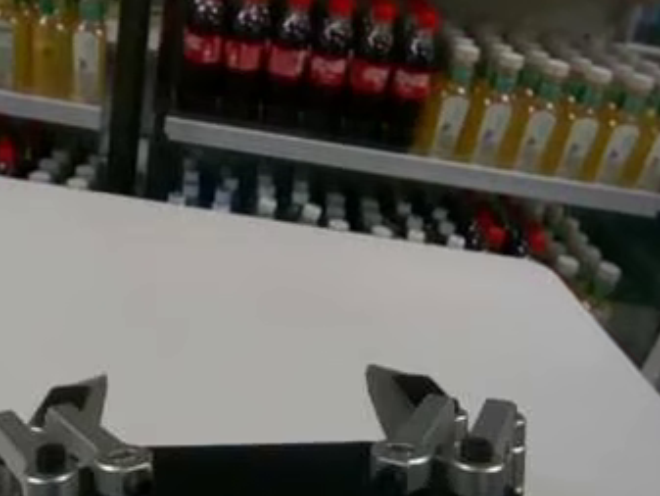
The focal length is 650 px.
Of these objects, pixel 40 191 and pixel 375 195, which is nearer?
pixel 40 191

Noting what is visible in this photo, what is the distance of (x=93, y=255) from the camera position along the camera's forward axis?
507mm

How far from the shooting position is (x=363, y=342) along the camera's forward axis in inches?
19.43

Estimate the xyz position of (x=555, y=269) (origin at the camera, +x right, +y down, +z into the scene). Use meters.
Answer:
(0.405, 0.040, 1.270)

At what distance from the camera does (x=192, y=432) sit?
368 millimetres

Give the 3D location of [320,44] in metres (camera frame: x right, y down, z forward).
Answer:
(-0.019, -0.333, 1.071)

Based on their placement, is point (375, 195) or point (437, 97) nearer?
point (437, 97)

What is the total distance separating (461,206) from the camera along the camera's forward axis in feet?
4.473

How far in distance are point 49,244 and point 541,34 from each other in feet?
3.708

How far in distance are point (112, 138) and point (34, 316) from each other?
629mm

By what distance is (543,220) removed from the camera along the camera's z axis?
1.396 meters

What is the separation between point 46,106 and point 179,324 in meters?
0.739

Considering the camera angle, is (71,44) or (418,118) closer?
(71,44)

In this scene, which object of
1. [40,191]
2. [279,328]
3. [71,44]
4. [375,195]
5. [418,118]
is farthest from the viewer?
[375,195]

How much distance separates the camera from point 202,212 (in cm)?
61.9

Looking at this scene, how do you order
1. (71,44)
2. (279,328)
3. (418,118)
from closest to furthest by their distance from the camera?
(279,328) < (71,44) < (418,118)

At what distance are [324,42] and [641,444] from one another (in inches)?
31.19

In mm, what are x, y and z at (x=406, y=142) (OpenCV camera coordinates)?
(128, -185, 1170)

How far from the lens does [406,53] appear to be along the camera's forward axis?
1.093 metres

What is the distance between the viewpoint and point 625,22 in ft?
4.604

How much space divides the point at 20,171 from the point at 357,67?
624 millimetres

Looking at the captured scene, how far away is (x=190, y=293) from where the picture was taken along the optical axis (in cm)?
49.3

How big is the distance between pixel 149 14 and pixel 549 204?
89.5 centimetres
